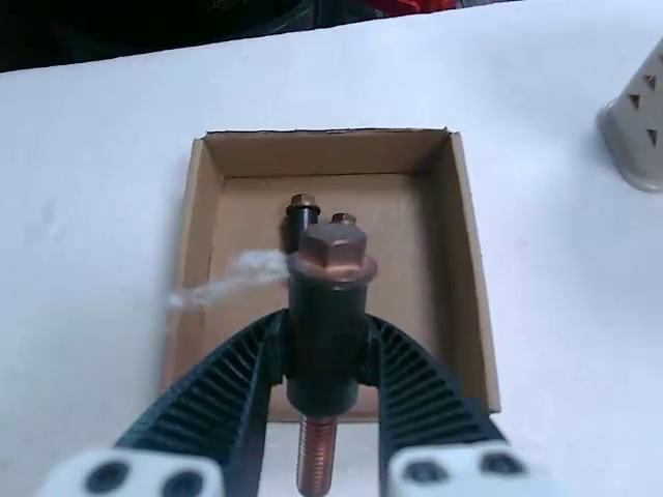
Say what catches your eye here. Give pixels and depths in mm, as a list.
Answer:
- cardboard box (461, 269): 257 mm

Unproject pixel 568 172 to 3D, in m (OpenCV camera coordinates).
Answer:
(0.149, -0.050, 0.307)

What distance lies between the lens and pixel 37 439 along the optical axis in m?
0.246

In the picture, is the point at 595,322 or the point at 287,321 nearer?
the point at 287,321

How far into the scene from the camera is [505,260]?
0.926 ft

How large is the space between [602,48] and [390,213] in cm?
21.6

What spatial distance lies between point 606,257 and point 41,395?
1.092 ft

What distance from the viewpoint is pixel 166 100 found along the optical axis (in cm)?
34.8

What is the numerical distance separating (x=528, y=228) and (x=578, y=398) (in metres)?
0.101

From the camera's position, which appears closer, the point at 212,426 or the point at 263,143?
the point at 212,426

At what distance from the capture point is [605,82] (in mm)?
338

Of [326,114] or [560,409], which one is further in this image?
[326,114]

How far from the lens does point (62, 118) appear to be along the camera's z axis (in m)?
0.346

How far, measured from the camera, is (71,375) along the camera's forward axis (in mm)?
262

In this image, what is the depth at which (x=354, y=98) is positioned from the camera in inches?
13.40

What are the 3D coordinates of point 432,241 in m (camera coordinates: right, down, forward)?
(0.056, -0.004, 0.287)

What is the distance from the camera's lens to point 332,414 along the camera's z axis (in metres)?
0.126

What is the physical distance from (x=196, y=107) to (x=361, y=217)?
154mm
